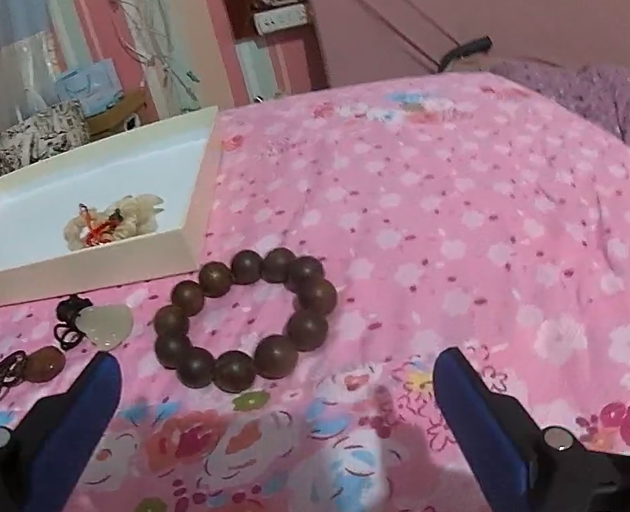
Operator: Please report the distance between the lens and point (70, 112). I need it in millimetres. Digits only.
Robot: 786
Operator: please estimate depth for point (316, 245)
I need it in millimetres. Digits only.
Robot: 247
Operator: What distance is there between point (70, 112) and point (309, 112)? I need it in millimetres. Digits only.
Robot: 683
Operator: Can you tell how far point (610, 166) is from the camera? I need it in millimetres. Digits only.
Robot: 255
